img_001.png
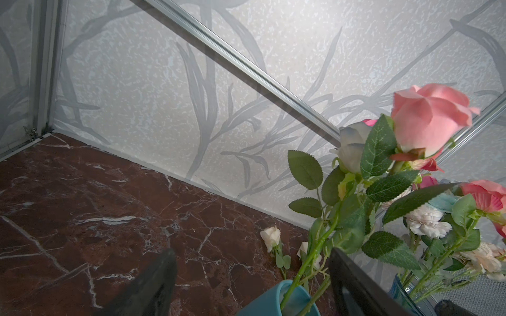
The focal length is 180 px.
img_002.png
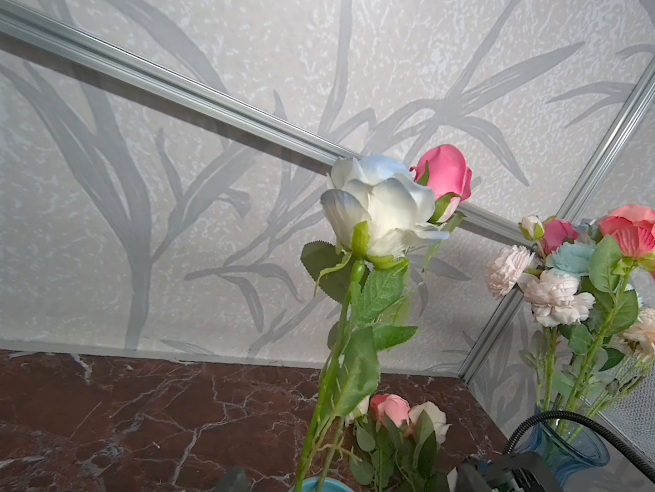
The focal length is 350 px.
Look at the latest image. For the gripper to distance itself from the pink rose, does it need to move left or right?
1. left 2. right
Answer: 1
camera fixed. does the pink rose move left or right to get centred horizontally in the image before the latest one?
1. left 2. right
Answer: 1
